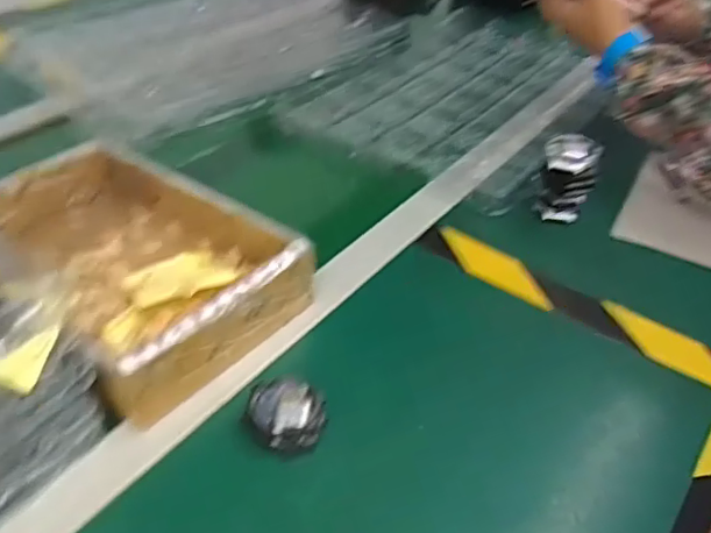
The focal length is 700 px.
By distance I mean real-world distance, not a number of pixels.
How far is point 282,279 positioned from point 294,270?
0.60 inches

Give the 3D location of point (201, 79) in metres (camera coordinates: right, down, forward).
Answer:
(-0.200, -0.242, 0.907)

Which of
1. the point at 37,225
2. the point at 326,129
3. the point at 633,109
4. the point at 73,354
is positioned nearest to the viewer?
the point at 73,354

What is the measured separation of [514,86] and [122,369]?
65.0 cm

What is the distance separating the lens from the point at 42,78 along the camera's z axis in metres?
0.88

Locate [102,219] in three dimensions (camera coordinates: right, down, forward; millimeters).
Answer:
(-233, -43, 643)

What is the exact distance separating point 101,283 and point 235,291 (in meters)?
0.14

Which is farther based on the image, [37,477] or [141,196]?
[141,196]

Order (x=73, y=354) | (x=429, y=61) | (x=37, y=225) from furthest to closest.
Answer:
(x=429, y=61), (x=37, y=225), (x=73, y=354)

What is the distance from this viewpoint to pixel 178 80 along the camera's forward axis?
86.3cm

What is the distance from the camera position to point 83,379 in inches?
16.89

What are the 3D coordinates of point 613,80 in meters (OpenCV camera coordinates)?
(0.266, -0.191, 0.724)

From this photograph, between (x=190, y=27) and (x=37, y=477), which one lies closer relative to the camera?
(x=37, y=477)

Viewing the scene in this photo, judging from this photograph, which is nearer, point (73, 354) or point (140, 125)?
point (73, 354)

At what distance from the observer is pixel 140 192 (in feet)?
2.22

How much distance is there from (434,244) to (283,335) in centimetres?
17.9

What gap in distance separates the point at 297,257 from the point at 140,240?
0.557 feet

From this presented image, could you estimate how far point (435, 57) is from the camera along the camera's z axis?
94.8 centimetres

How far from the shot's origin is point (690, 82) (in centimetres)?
65.6

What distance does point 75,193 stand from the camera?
65.3cm

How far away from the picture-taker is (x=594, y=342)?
0.56 m

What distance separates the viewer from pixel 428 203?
698 millimetres

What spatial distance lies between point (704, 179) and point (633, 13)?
218mm
